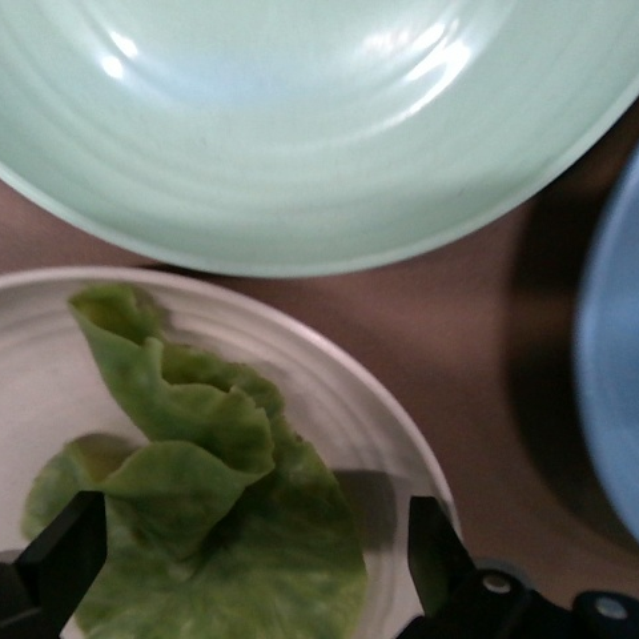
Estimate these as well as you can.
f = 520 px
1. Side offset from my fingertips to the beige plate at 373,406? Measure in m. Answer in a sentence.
The left-right offset of the beige plate at 373,406 with respect to the end effector is 0.033 meters to the right.
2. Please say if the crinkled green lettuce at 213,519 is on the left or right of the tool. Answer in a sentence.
The crinkled green lettuce at 213,519 is positioned to the gripper's left.
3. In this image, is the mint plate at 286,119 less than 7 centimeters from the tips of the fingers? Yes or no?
no
